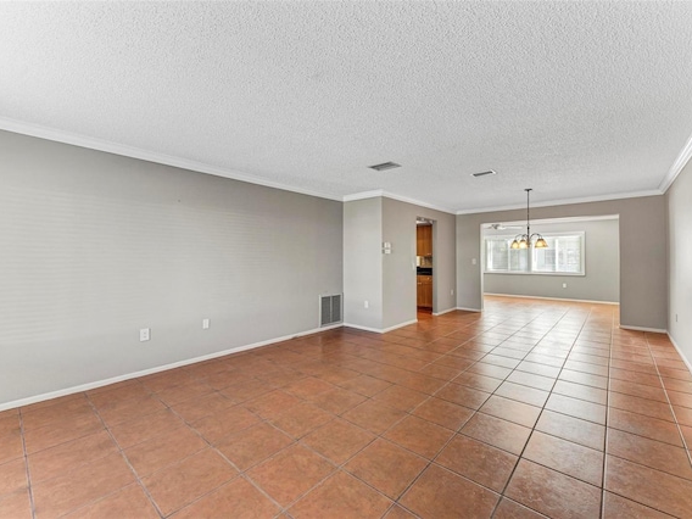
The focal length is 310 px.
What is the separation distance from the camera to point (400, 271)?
584 centimetres

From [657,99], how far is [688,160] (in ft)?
6.22

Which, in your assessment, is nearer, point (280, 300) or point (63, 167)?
point (63, 167)

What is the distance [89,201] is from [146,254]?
2.35 ft

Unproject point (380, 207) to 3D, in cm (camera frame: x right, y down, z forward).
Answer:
(61, -89, 536)

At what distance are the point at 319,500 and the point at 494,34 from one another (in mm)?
2643

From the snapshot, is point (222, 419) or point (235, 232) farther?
point (235, 232)

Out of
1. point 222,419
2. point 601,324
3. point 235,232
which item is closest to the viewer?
point 222,419

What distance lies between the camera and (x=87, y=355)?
3.20m

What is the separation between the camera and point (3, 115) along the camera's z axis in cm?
270

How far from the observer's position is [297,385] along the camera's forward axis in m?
3.25

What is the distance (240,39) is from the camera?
1.71 meters

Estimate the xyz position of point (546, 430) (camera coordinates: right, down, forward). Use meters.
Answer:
(1.52, 1.30, 2.31)

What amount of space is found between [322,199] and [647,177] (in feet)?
16.2

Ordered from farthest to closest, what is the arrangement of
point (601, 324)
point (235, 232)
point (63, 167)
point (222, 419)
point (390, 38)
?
point (601, 324)
point (235, 232)
point (63, 167)
point (222, 419)
point (390, 38)

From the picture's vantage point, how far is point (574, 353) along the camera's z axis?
413 cm

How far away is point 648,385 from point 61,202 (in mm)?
6037

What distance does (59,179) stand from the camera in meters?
3.05

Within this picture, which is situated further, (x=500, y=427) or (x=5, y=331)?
(x=5, y=331)

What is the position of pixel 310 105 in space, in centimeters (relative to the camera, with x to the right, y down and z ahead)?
(-28, -120, 244)

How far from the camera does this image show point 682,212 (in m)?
3.72

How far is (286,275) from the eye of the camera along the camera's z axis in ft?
16.4

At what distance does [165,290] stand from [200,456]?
218 cm
